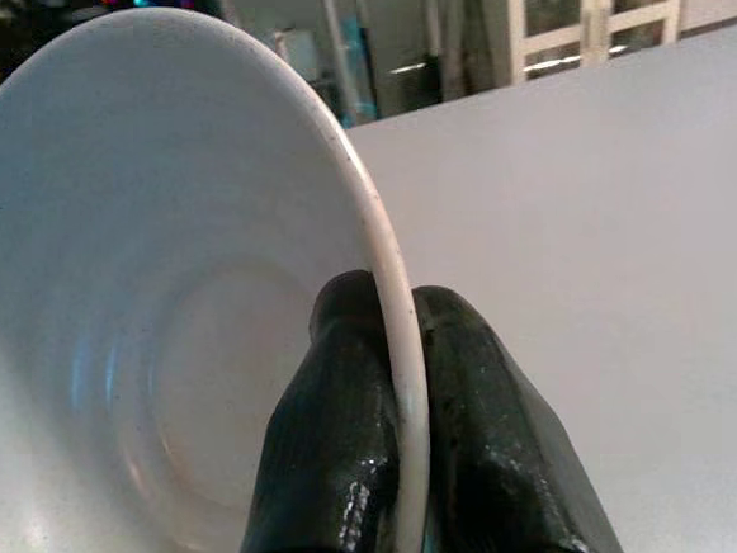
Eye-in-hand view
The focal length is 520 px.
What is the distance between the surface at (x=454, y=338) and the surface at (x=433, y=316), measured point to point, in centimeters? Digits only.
0.6
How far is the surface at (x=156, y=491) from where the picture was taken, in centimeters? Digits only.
13.9
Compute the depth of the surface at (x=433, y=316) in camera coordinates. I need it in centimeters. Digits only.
7.4
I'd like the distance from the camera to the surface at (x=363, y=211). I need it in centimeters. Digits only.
6.9
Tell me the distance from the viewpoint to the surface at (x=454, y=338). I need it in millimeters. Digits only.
69
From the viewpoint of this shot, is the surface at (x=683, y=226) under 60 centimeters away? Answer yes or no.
Yes
